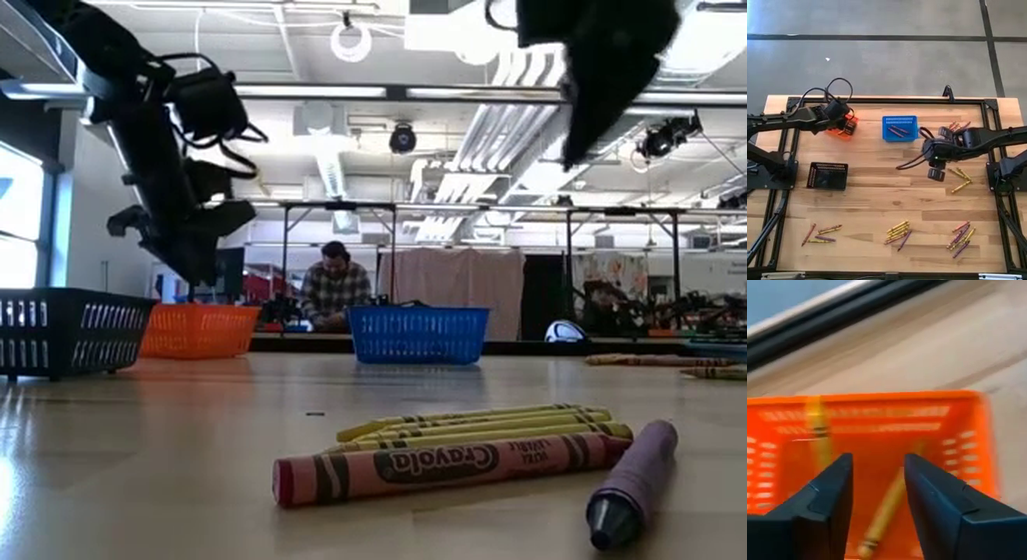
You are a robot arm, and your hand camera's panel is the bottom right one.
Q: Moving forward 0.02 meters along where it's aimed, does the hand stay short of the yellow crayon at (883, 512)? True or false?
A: True.
